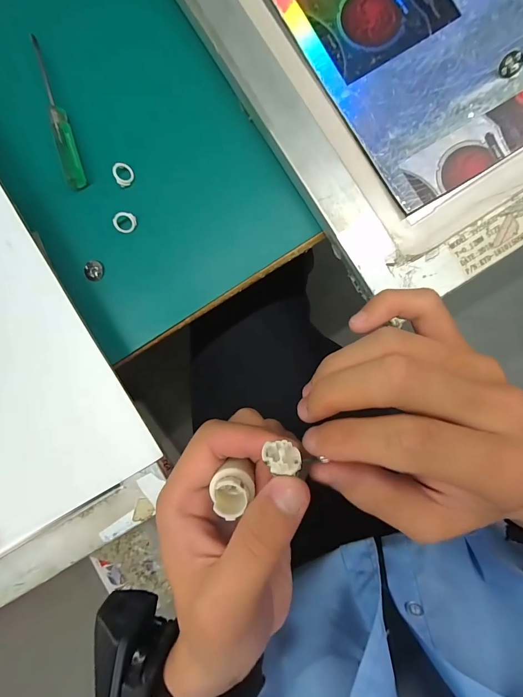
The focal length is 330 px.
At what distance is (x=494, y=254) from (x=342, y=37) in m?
0.19

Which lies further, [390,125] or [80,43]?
[80,43]

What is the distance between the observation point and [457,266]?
21.3 centimetres

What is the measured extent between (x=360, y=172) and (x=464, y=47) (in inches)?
4.44

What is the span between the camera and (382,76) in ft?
0.76

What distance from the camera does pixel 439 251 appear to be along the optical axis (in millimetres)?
213

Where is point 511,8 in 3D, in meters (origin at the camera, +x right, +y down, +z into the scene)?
(0.176, -0.241, 0.231)

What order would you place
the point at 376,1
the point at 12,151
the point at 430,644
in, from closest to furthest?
1. the point at 430,644
2. the point at 376,1
3. the point at 12,151

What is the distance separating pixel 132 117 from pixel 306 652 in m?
0.40

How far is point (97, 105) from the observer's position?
251 millimetres

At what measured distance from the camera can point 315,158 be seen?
21.8cm

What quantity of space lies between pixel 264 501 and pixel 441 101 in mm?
286

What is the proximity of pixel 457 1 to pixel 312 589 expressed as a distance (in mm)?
437

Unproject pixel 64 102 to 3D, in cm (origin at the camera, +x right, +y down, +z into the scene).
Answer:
(-14.7, -18.4, 24.3)

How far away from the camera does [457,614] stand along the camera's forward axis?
0.752 feet

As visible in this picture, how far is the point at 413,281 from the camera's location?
215mm

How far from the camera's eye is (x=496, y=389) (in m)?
0.13

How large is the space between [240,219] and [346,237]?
9.3cm

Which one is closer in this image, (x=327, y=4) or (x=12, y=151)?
(x=327, y=4)

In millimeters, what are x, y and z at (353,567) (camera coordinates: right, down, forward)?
(70, 167, 248)

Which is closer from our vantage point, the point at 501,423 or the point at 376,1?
the point at 501,423

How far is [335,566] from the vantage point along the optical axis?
255 mm

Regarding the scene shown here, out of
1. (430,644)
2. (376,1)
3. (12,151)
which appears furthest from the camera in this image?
(12,151)
